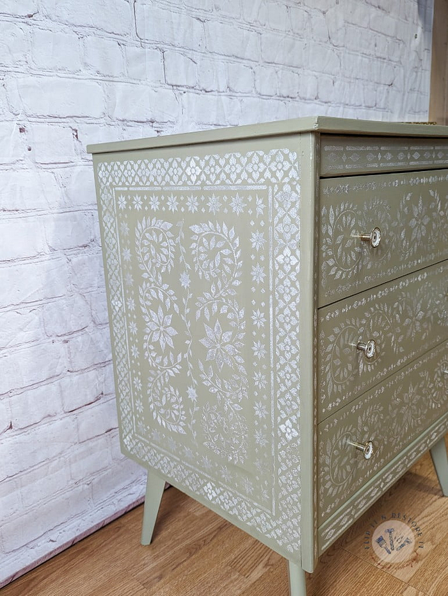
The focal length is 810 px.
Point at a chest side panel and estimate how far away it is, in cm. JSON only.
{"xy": [210, 322], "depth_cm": 124.0}
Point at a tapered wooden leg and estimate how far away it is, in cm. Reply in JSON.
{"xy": [151, 505], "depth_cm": 148.6}
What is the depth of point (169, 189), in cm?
124.4
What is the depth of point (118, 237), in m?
1.37
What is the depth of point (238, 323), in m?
1.20
